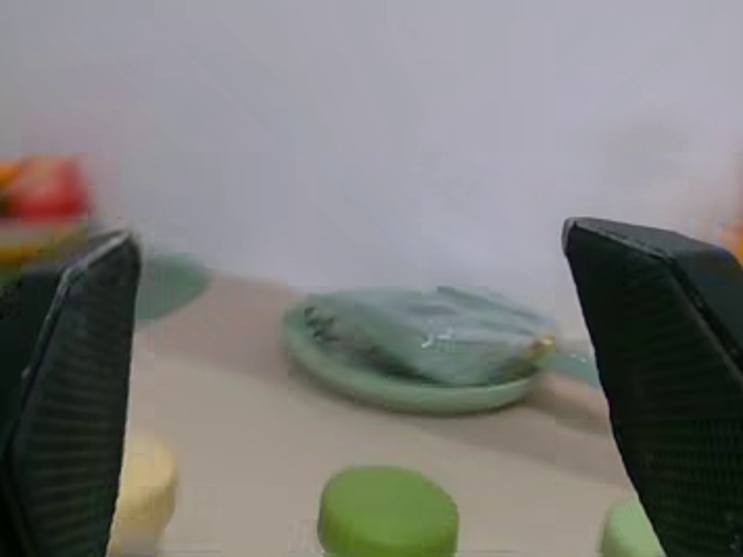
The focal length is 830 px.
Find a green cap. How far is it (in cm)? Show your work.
Pixel: (387, 518)
Edge pixels: (320, 521), (458, 521)
Apparent size = 458 − 320 = 138 px
True size ≈ 3.4 cm
Depth = focal length × true size ÷ apparent size = 830 × 3.4 ÷ 138 = 20.4 cm
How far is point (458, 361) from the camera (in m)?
0.51
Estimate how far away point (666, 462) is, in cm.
7.8
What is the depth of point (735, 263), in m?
0.08
